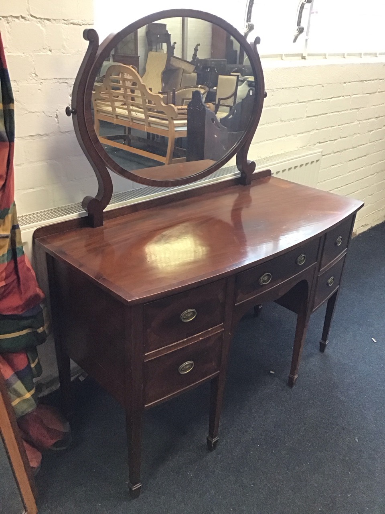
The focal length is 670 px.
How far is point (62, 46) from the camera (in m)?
2.431
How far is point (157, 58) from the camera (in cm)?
252.2
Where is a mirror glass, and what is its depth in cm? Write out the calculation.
Position in the image: (173, 97)
Edges: (109, 156), (236, 40)
Apparent size = √((236 - 109)² + (156 - 40)²) = 172 px
Physical size ≈ 67.9 cm
Distance from the camera = focal length × physical size / apparent size = 670 × 67.9 / 172 = 264.5 cm
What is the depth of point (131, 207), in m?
2.675
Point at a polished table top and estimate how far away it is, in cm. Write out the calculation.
Position in the image: (199, 236)
Edges: (55, 256), (361, 202)
Apparent size = √((361 - 55)² + (256 - 202)²) = 311 px
Physical size ≈ 116.0 cm
Distance from the camera = focal length × physical size / apparent size = 670 × 116.0 / 311 = 249.9 cm
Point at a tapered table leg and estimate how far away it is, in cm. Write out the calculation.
Position in the image: (58, 343)
Edges: (47, 253), (69, 417)
Apparent size = √((69 - 47)² + (417 - 253)²) = 165 px
Physical size ≈ 66.6 cm
Distance from the camera = focal length × physical size / apparent size = 670 × 66.6 / 165 = 270.4 cm
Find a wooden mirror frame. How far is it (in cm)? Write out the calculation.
Position in the image: (92, 137)
Edges: (81, 144), (260, 62)
Apparent size = √((260 - 81)² + (144 - 62)²) = 197 px
Physical size ≈ 73.6 cm
Distance from the camera = focal length × physical size / apparent size = 670 × 73.6 / 197 = 250.3 cm
